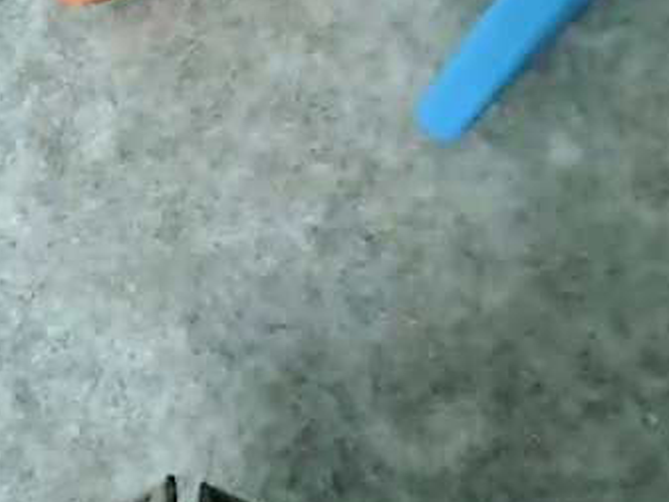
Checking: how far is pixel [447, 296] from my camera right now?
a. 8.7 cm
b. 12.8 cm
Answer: b. 12.8 cm
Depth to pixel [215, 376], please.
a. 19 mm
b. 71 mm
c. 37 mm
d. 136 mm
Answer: d. 136 mm
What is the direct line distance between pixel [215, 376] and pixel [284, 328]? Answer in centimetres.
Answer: 1.3 cm
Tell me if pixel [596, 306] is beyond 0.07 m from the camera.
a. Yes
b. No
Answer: a. Yes
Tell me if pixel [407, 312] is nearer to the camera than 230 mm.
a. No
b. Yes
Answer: b. Yes
